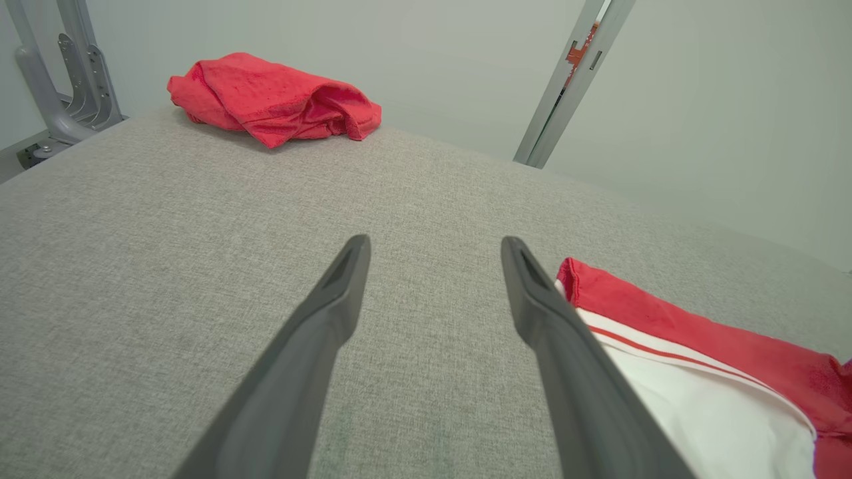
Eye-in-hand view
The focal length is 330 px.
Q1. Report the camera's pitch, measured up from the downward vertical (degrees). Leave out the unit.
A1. 46

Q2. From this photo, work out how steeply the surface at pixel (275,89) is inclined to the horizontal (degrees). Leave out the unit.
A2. 26

